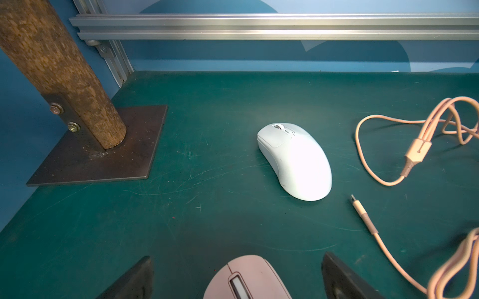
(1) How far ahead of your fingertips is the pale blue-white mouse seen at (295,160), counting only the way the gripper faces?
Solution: 0.105 meters
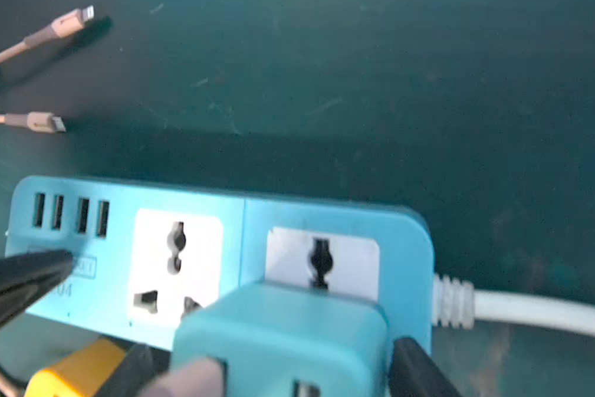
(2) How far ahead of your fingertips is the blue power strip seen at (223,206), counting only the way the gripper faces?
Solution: 0.044 meters
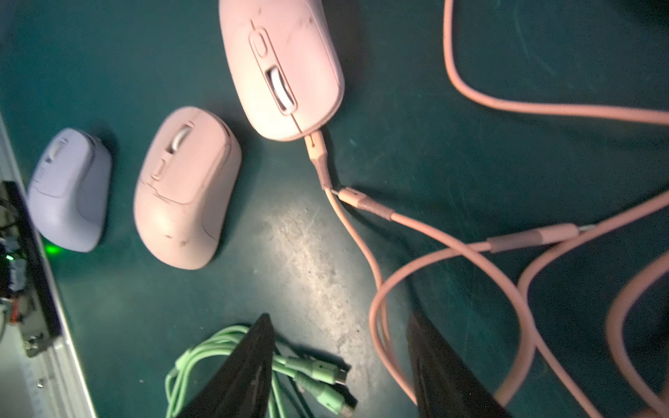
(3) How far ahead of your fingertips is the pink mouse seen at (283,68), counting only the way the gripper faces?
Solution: 0.058 meters
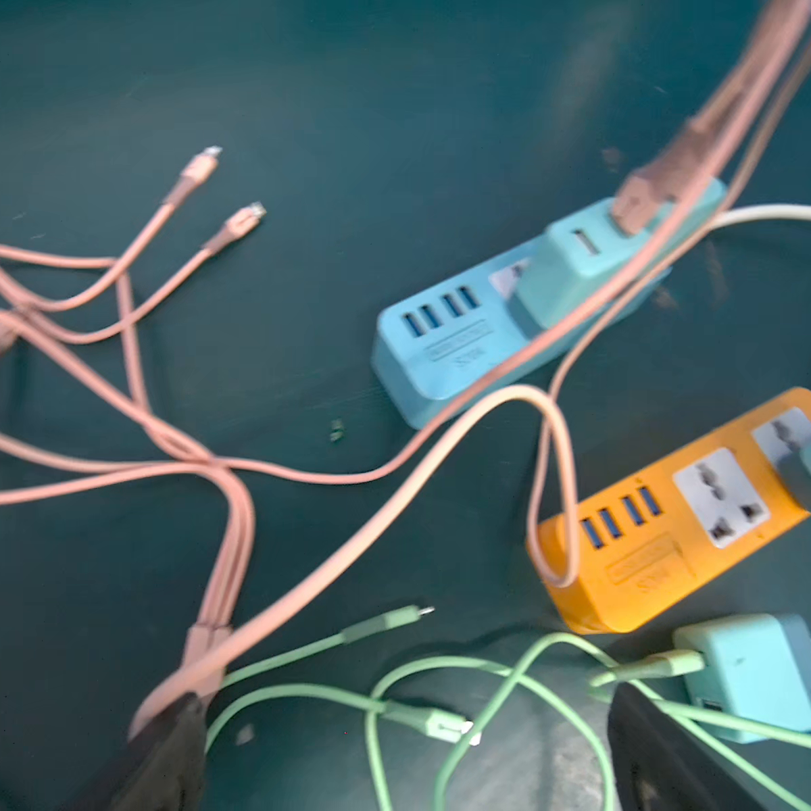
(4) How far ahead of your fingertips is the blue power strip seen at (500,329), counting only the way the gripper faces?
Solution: 0.144 meters
